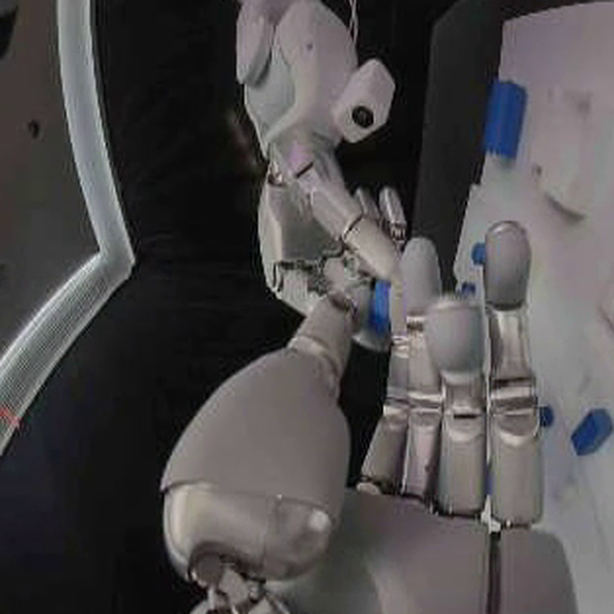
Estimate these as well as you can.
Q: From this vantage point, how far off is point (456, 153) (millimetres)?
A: Approx. 384 millimetres.
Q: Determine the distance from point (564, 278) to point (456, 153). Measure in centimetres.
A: Approx. 31.9 centimetres.
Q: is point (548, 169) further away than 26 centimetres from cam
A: No.
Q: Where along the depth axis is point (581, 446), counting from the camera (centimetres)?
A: Approx. 8.8 centimetres.
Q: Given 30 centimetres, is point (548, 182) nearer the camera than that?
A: Yes.
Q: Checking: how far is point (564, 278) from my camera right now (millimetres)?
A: Approx. 137 millimetres.
